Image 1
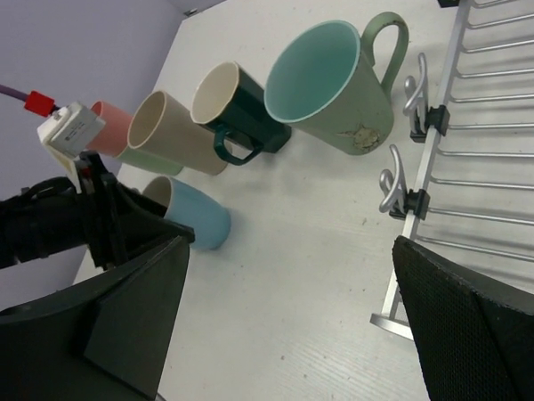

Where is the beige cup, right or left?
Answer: Left
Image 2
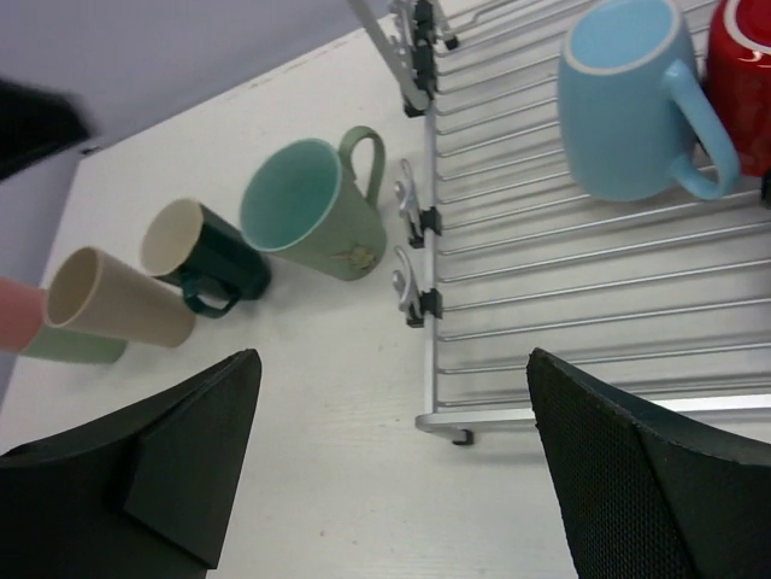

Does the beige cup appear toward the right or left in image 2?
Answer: Left
